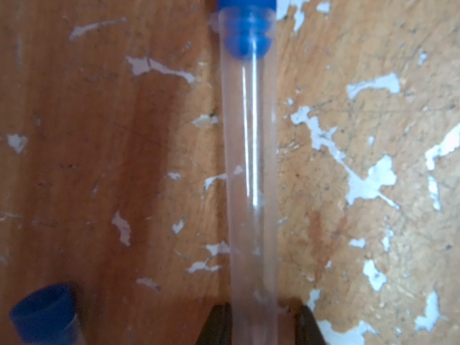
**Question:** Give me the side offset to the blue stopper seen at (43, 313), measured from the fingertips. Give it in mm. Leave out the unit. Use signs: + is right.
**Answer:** -71

